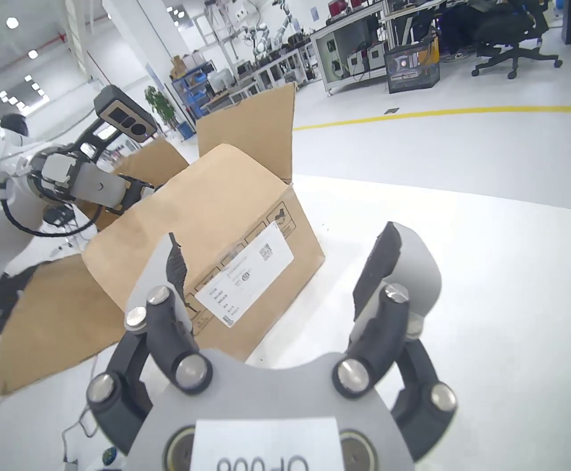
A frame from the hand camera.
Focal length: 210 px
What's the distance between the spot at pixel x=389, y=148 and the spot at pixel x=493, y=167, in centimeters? 70 centimeters
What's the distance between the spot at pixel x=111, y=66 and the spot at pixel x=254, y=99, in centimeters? 769 centimeters
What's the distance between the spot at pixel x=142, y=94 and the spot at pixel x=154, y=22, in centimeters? 188 centimeters
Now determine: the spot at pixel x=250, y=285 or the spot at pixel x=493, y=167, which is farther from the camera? the spot at pixel x=493, y=167
